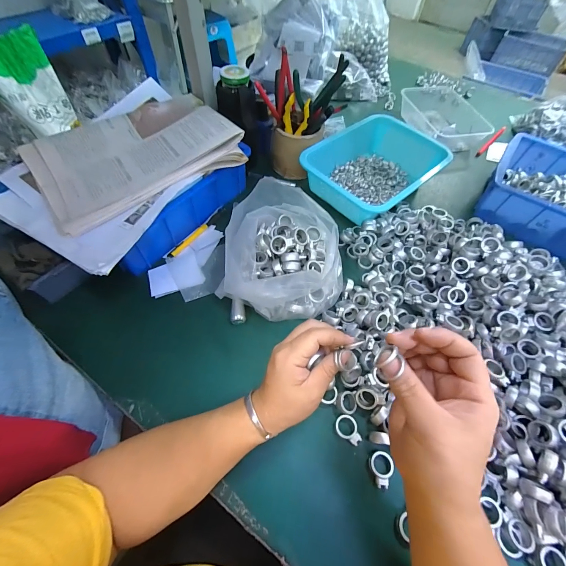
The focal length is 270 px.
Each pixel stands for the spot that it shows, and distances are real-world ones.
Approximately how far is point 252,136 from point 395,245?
1.167ft

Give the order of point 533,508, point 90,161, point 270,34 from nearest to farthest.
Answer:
1. point 533,508
2. point 90,161
3. point 270,34

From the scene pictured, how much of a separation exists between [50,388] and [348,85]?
874 mm

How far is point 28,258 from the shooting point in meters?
0.365

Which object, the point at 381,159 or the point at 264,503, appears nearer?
the point at 264,503

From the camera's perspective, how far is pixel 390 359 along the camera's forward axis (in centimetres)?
20.3

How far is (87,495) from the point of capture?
22.4 centimetres

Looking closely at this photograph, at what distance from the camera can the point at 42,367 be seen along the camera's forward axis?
30.0 cm

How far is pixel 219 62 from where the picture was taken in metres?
1.898

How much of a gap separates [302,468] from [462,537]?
0.167m

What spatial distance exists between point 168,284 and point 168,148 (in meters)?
0.205

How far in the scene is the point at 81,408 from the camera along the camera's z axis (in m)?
0.317

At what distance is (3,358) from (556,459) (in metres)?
0.558

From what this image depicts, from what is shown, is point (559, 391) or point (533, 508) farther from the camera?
point (559, 391)

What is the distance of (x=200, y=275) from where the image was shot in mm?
429

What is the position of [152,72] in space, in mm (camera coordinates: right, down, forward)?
(-748, -1206, 1565)

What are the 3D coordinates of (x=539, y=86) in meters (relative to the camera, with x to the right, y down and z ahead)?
(1.745, -1.342, 1.861)

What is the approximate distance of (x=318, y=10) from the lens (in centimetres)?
55.1

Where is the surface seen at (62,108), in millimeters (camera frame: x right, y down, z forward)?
(-970, -765, 1201)

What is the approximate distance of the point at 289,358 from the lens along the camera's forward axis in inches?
10.04

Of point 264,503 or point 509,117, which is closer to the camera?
point 264,503

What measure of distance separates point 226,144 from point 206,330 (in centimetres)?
27.3

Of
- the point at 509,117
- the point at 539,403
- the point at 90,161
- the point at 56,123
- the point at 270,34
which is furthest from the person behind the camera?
the point at 56,123
